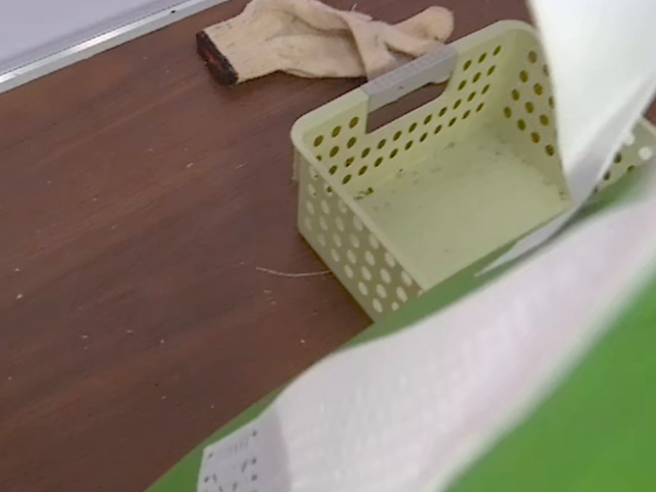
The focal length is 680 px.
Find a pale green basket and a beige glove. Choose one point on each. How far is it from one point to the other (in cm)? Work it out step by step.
Pale green basket: at (420, 191), depth ≈ 51.2 cm
Beige glove: at (291, 35), depth ≈ 57.4 cm
Offset in the image plane ≈ 16.4 cm
Depth offset = 57.4 - 51.2 = 6.2 cm
Total distance = √(offset in the image plane² + depth offset²) = √(16.4² + 6.2²) = 17.5 cm
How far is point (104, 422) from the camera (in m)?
0.406
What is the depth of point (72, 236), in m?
0.472
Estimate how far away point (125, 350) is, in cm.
43.1
